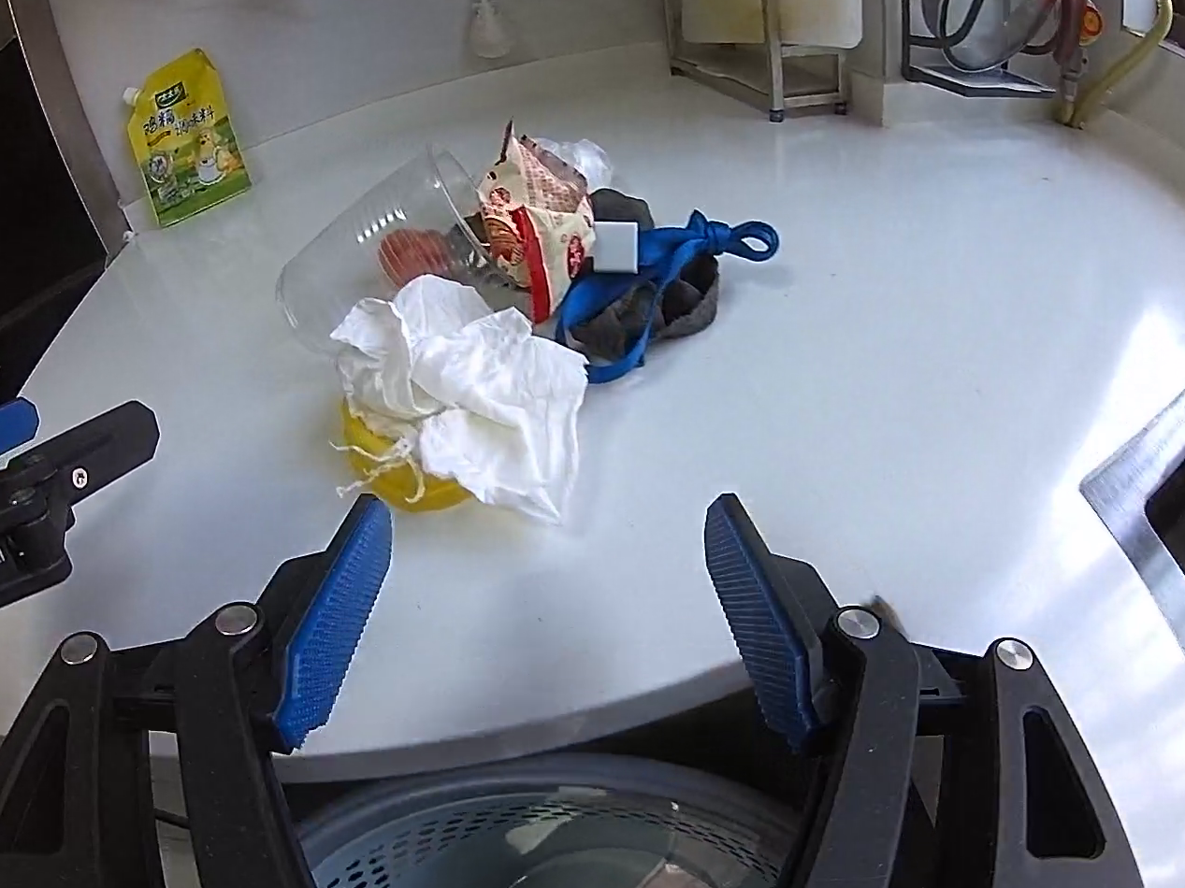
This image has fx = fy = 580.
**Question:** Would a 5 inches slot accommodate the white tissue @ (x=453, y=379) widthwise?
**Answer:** Yes.

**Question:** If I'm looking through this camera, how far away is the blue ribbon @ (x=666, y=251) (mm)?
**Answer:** 225 millimetres or so.

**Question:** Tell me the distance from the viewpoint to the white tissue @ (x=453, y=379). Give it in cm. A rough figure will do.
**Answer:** The white tissue @ (x=453, y=379) sits about 18 centimetres away.

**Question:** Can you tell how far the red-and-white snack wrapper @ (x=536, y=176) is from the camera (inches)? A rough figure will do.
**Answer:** I'd say 10 inches.

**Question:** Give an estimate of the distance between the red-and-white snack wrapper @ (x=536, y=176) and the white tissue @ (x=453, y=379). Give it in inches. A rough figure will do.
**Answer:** It comes to 5 inches.

